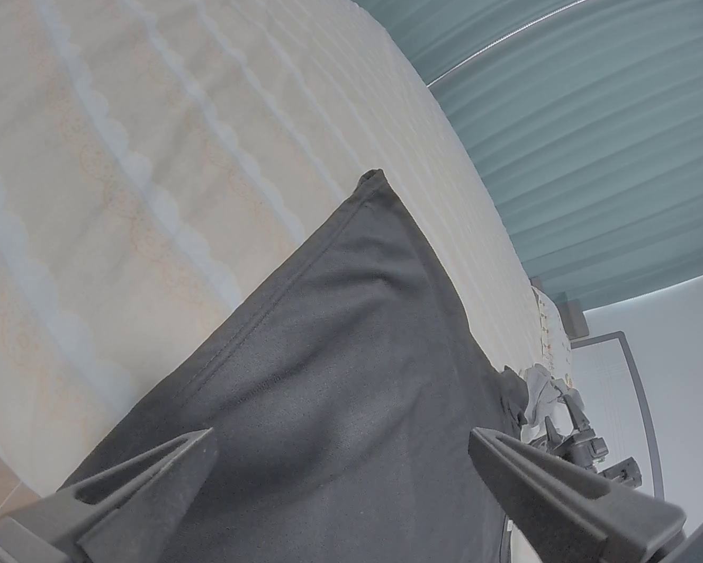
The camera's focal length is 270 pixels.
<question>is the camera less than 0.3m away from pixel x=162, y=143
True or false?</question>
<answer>True</answer>
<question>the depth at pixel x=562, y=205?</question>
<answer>~1.330m</answer>
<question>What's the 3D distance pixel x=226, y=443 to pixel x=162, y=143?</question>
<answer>~0.178m</answer>
